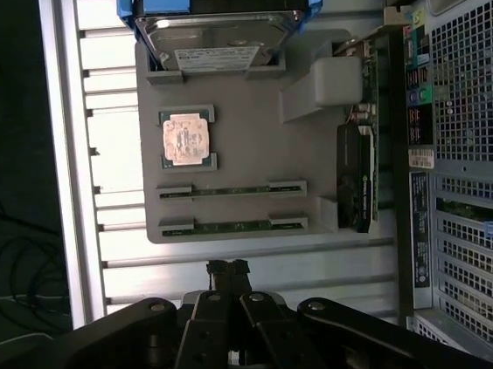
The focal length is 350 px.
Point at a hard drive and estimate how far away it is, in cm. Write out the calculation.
Pixel: (219, 25)
Endpoints: (128, 25), (306, 22)
Span in the image = sqrt((306 - 128)**2 + (25 - 22)**2) = 178 px
Real span ~ 11.1 cm
Depth = focal length * real span / span in the image = 350 * 11.1 / 178 = 21.8 cm
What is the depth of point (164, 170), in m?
0.336
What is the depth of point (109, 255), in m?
0.361
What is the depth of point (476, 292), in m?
0.290
